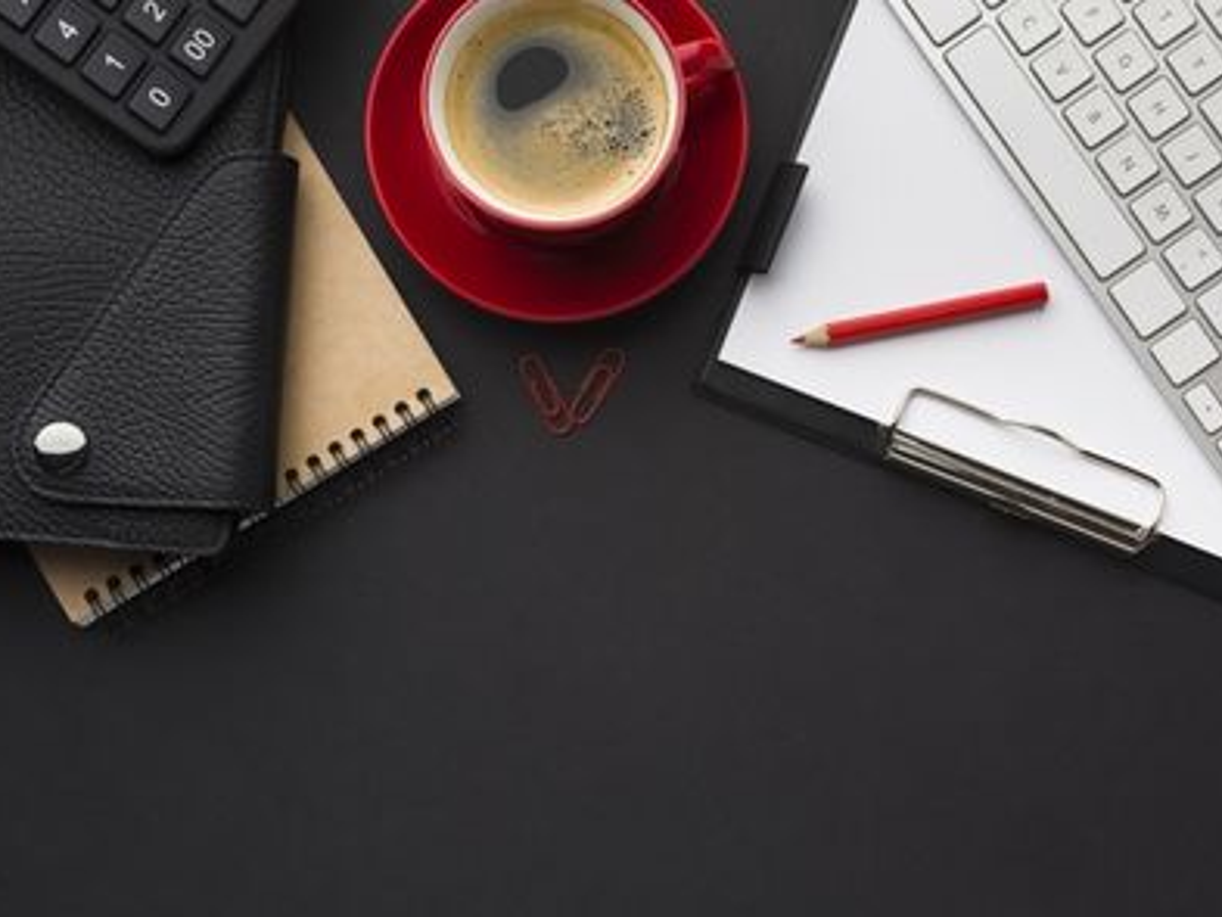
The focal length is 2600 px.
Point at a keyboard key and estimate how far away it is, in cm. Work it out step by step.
Pixel: (1046, 153)
Edge pixels: (965, 41), (1124, 265)
Size in pixels = sqrt((1124 - 965)^2 + (265 - 41)^2) = 275 px
Actual size ≈ 9.1 cm
Depth = focal length * actual size / size in pixels = 2600 * 9.1 / 275 = 86.0 cm
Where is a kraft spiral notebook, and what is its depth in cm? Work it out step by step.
Pixel: (321, 390)
Edge pixels: (85, 626), (390, 278)
Size in pixels = sqrt((390 - 85)^2 + (626 - 278)^2) = 463 px
Actual size ≈ 15.4 cm
Depth = focal length * actual size / size in pixels = 2600 * 15.4 / 463 = 86.5 cm
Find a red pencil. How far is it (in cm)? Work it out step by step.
Pixel: (928, 315)
Edge pixels: (797, 340), (1049, 293)
Size in pixels = sqrt((1049 - 797)^2 + (340 - 293)^2) = 256 px
Actual size ≈ 8.5 cm
Depth = focal length * actual size / size in pixels = 2600 * 8.5 / 256 = 86.3 cm
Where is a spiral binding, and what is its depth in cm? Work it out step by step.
Pixel: (287, 495)
Edge pixels: (85, 620), (452, 402)
Size in pixels = sqrt((452 - 85)^2 + (620 - 402)^2) = 427 px
Actual size ≈ 14.2 cm
Depth = focal length * actual size / size in pixels = 2600 * 14.2 / 427 = 86.5 cm
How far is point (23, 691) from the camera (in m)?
0.87
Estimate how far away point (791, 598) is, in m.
0.88
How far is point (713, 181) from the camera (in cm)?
86.1
